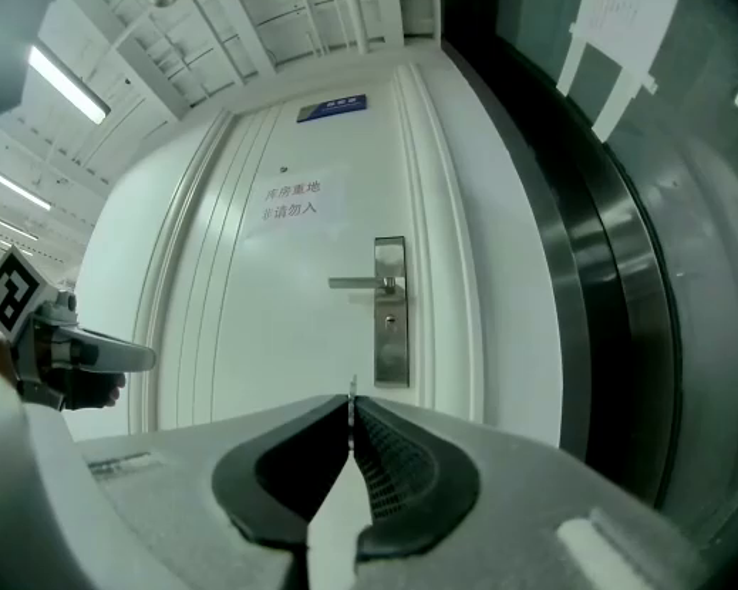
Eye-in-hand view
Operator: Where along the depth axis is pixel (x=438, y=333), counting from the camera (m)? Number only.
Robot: 0.40
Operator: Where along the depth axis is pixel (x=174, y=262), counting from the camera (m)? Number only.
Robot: 0.61
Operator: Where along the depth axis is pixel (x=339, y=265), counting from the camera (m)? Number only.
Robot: 0.51
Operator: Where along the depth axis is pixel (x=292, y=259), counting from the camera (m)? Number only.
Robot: 0.54
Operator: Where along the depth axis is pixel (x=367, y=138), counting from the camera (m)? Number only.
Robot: 0.62
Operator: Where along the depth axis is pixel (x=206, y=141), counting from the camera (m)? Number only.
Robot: 0.75
